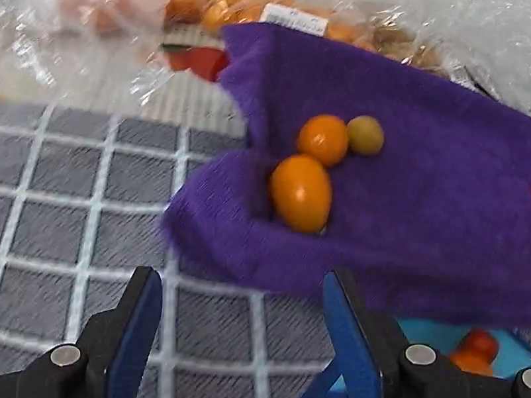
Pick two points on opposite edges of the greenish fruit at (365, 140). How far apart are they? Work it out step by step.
Physical size ≈ 2.7 cm
Opposite edges: (363, 115), (367, 156)
Size in the image = √((367 - 363)² + (156 - 115)²) = 41 px
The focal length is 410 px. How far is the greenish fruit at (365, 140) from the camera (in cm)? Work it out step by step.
Depth = focal length · physical size / size in the image = 410 · 2.7 / 41 = 27.0 cm
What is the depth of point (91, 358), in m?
0.073
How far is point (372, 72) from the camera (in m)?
0.315
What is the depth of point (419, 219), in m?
0.241
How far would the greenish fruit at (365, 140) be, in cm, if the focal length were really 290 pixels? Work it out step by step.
Depth = focal length · physical size / size in the image = 290 · 2.7 / 41 = 19.1 cm
